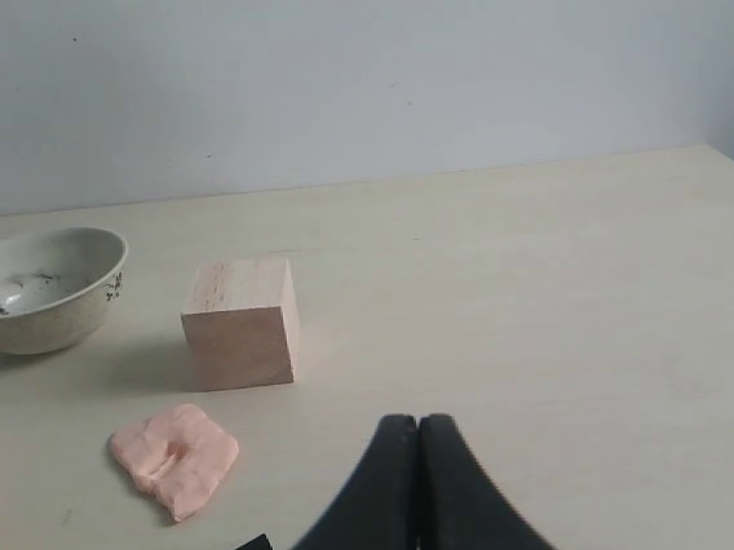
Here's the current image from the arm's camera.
Tell me how far the end effector's fingertips are from the clay @ x=173, y=457. Use cm. Leave out the unit.
=> 27.8
